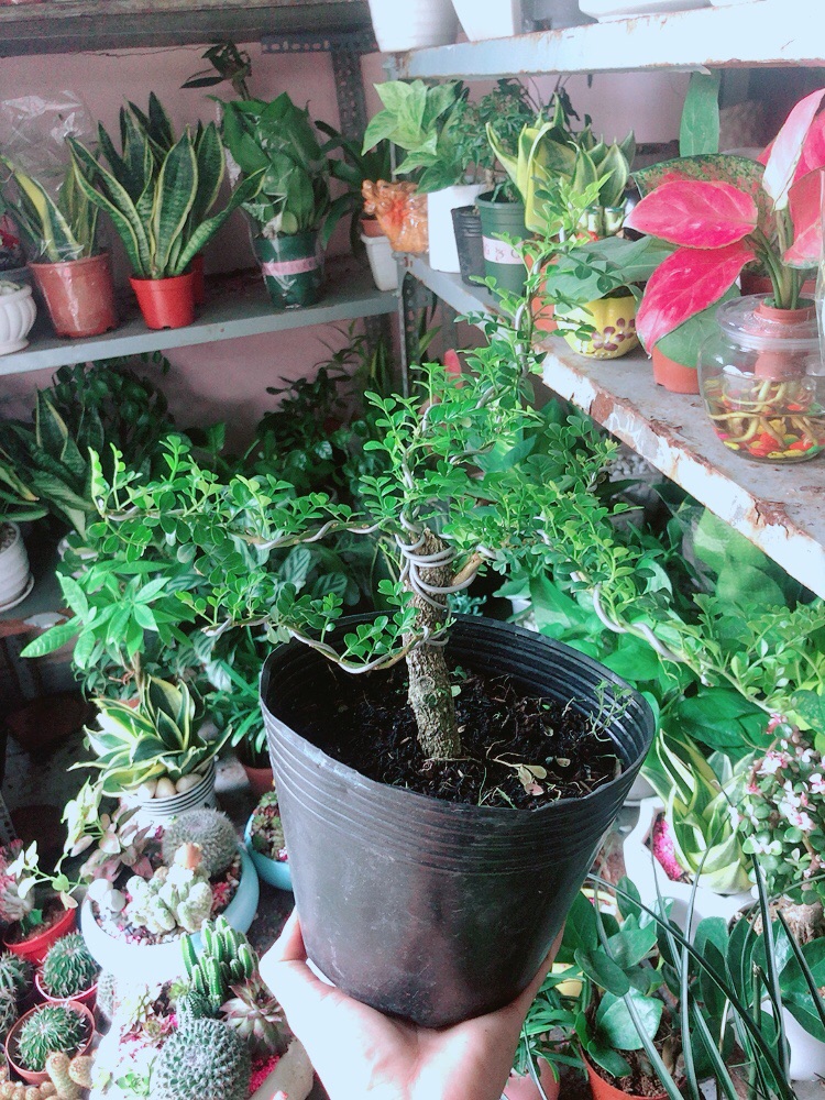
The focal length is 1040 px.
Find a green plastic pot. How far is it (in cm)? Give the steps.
Location: (498, 248)
Edges: (491, 191), (514, 293)
Size in the image = sqrt((514 - 491)^2 + (293 - 191)^2) = 105 px
Physical size: about 12.3 cm
Distance from the camera = focal length * physical size / size in the image = 1040 * 12.3 / 105 = 121.8 cm
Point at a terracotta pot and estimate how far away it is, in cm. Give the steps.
Location: (78, 296)
Edges: (55, 264), (105, 331)
Size in the image = sqrt((105 - 55)^2 + (331 - 264)^2) = 84 px
Physical size: about 11.9 cm
Distance from the camera = focal length * physical size / size in the image = 1040 * 11.9 / 84 = 147.3 cm
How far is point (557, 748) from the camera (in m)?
0.882
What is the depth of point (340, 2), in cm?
145.6
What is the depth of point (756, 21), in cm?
80.0
